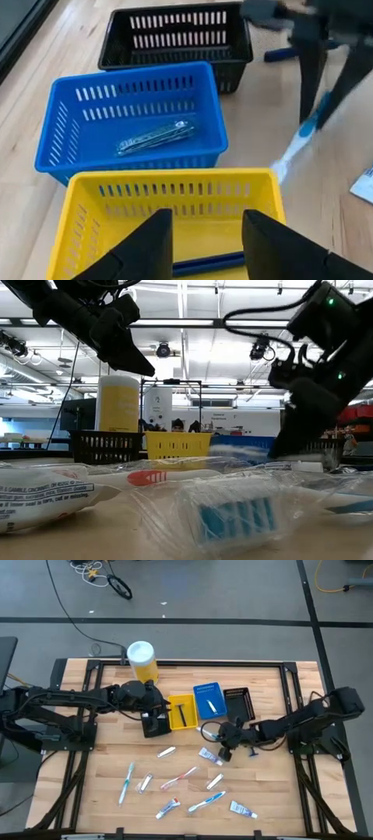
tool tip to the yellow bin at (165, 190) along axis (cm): 15.0
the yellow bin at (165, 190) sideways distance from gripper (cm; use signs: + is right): -2.0
